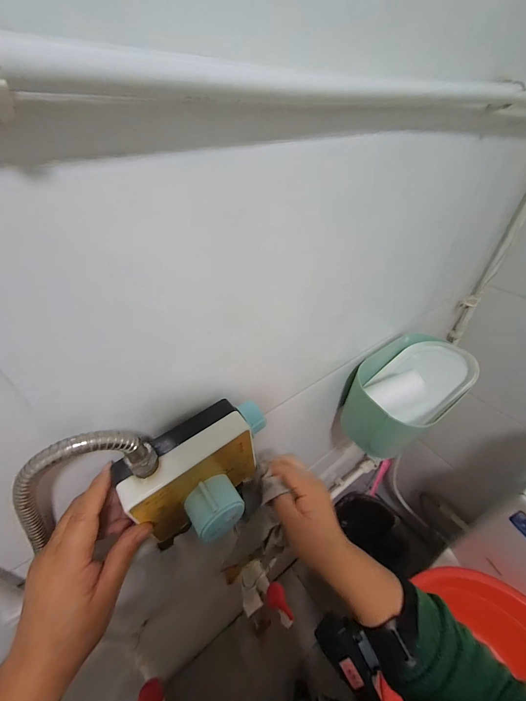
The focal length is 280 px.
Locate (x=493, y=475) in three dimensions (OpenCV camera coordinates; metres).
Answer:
(0.677, 0.369, 0.830)

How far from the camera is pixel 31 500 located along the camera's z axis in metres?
0.203

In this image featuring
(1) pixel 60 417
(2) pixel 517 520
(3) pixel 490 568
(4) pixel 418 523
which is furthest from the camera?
(4) pixel 418 523

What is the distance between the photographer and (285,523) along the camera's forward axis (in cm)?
29.1

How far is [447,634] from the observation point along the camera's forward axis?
0.877ft

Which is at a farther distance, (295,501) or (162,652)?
(162,652)

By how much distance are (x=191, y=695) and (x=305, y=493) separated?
1.048m

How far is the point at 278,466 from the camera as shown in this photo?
0.327 meters

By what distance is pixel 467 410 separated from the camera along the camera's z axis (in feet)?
2.748

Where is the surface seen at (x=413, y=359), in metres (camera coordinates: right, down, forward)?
(0.292, 0.017, 0.548)

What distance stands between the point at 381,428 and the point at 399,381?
0.099m

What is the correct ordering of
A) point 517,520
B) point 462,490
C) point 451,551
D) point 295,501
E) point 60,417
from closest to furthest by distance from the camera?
point 60,417
point 295,501
point 517,520
point 451,551
point 462,490

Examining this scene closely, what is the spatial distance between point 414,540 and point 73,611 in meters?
1.411

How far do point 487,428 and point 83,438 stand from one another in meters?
0.985

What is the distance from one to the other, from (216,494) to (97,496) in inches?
3.85

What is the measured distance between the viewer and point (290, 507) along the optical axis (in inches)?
11.50

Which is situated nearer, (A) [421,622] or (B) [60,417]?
(B) [60,417]

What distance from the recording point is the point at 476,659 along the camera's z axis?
25.7 centimetres

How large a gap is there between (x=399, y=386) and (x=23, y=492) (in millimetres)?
489

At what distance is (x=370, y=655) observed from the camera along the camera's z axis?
0.894 feet

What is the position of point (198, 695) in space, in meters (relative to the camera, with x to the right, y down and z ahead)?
(-0.193, 1.026, 0.840)

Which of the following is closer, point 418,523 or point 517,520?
point 517,520

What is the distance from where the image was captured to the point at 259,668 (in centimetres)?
92.0
